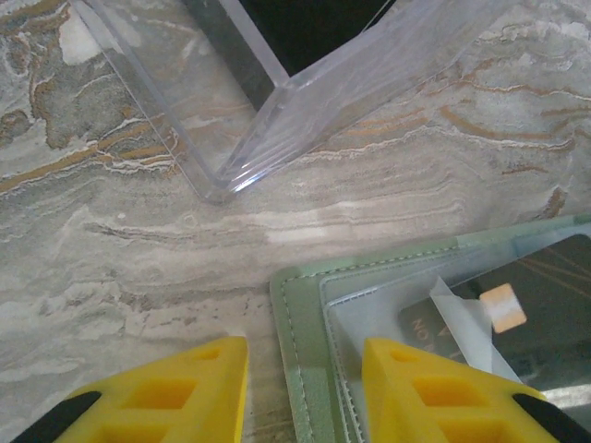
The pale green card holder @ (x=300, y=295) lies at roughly 100 millimetres from the camera.
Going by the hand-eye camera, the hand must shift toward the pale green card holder up.
